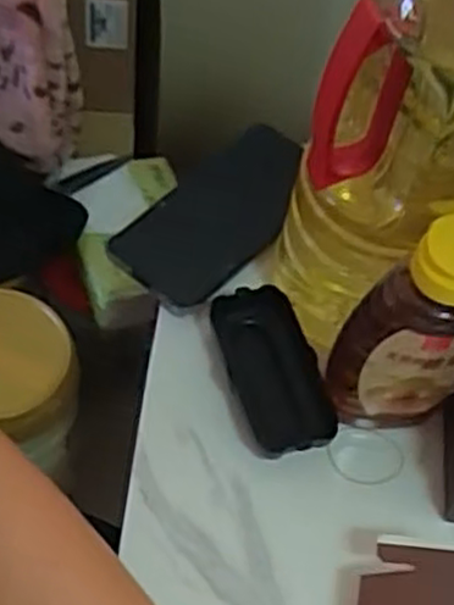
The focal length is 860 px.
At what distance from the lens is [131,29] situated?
0.69 m

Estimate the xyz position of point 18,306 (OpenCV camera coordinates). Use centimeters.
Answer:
(-16.5, 0.4, 68.2)

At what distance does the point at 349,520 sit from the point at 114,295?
0.28m

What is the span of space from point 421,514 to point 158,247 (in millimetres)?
245

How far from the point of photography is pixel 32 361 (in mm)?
666

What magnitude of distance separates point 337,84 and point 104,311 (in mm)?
320

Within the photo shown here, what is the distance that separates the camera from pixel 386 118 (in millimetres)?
466

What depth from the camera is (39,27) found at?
0.64m

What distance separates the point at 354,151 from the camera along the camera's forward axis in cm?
49.2

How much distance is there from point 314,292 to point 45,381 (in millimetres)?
233

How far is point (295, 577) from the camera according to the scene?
48.0 centimetres

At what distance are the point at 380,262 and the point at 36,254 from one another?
1.079 feet

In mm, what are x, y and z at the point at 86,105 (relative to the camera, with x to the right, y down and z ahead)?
(-117, -158, 739)

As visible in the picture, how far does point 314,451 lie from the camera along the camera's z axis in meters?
0.52

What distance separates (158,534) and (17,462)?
4.82 inches

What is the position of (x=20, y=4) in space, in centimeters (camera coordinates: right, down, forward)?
(-14.6, -20.4, 63.8)

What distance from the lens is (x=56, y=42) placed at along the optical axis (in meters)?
0.65

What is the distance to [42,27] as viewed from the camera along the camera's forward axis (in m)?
0.64
